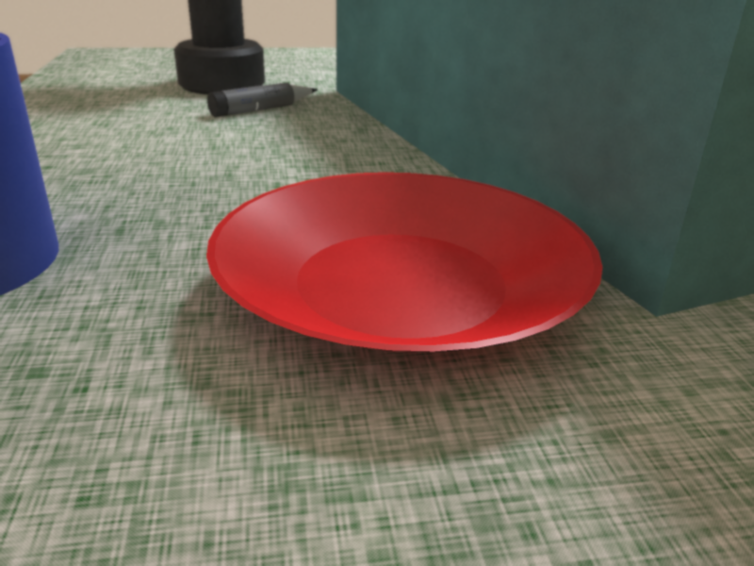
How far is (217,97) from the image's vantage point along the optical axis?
466 millimetres

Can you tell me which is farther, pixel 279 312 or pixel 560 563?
pixel 279 312

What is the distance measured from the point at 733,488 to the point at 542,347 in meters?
0.075

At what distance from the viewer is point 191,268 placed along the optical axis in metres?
0.277

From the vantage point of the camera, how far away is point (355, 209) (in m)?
0.307

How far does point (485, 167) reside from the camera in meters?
0.352

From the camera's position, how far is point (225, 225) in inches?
10.34

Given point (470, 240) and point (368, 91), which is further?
point (368, 91)

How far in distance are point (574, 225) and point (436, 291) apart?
66 millimetres

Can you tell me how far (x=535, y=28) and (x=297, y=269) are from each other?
0.501 ft

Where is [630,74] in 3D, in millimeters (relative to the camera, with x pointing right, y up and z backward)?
(95, 78, -245)

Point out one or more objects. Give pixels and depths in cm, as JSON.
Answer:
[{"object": "marker", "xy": [255, 98], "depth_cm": 48.2}]

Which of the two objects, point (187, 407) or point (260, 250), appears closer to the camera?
point (187, 407)

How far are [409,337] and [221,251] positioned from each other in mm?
79

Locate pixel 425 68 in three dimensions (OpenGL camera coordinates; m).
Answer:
(0.030, 0.131, -0.398)

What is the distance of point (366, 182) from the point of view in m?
0.315

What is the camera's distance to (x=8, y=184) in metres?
0.245

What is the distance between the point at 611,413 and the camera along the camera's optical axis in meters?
0.203
